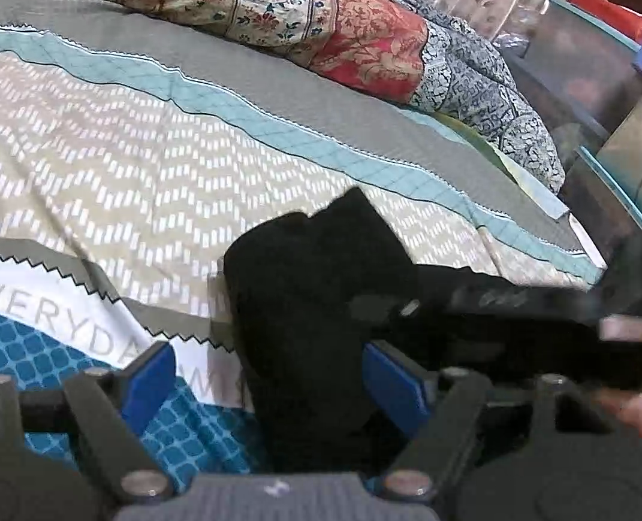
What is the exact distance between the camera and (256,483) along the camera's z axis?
61 millimetres

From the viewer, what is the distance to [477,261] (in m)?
0.504

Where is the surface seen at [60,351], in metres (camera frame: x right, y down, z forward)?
(-0.129, 0.047, 0.193)

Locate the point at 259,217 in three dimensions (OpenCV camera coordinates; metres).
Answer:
(-0.051, -0.036, 0.371)

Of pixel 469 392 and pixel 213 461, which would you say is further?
pixel 213 461

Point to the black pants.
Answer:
(313, 290)

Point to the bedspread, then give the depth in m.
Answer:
[26, 134], 0.273 m

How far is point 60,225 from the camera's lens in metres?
0.238

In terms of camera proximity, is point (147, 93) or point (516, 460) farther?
point (147, 93)

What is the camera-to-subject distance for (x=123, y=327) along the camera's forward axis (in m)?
0.227

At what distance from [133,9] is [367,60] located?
39.7cm

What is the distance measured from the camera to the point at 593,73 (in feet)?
3.534

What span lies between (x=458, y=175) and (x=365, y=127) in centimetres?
17.7

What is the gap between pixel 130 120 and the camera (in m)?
0.360

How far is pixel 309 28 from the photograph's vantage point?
646mm

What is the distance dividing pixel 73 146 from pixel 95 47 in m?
0.232

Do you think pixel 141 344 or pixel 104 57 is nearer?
pixel 141 344

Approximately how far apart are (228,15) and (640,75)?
1.066 meters

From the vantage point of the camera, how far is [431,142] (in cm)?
74.9
